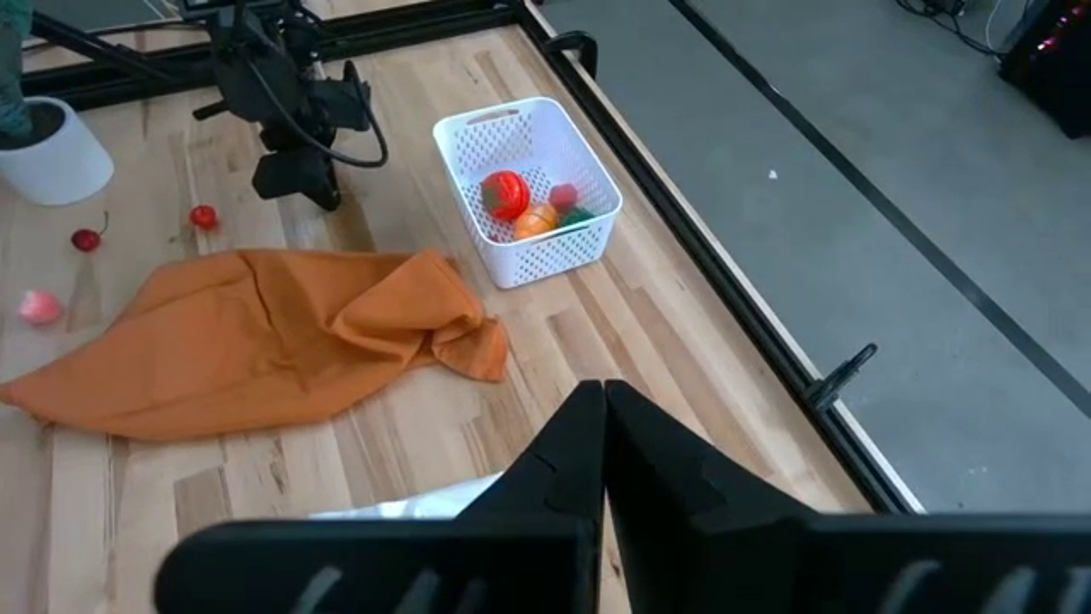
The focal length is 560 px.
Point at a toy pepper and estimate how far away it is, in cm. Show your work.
Location: (505, 190)
Edge pixels: (505, 171), (505, 220)
Apparent size = 220 - 171 = 49 px
True size ≈ 5.2 cm
Depth = focal length * true size / apparent size = 560 * 5.2 / 49 = 59.4 cm
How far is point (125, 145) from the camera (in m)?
0.67
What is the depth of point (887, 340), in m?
1.61
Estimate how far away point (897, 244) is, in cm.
181.8
